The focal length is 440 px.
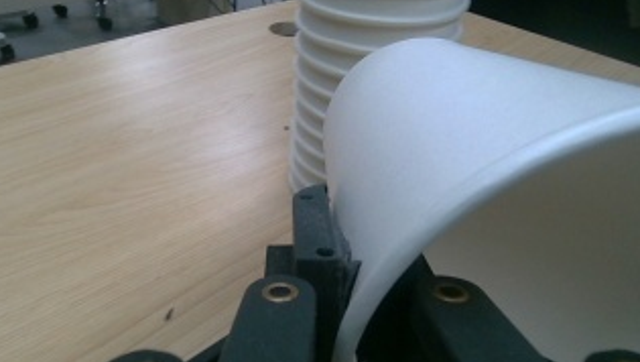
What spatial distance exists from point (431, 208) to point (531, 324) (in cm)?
10.6

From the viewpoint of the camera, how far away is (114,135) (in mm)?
333

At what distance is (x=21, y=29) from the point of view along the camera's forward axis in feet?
5.993

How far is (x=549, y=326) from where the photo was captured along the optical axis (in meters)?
0.147

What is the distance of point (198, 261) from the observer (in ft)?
0.805

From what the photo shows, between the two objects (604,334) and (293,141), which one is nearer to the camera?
(604,334)

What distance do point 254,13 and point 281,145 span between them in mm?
295

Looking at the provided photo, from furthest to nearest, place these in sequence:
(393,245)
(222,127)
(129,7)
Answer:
(129,7) → (222,127) → (393,245)

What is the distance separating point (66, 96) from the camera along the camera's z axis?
0.371 metres

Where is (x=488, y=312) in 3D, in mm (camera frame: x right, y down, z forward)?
(25, 20, 67)

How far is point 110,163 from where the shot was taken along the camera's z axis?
1.006 feet

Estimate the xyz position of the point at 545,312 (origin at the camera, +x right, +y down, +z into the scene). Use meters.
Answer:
(0.075, 0.044, 0.149)

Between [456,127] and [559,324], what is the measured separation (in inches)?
3.96

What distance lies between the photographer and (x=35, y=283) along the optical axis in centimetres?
22.3

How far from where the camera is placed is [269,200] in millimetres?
292

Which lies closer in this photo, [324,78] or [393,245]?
[393,245]

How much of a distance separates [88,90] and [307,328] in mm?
393

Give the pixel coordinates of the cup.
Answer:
(519, 188)
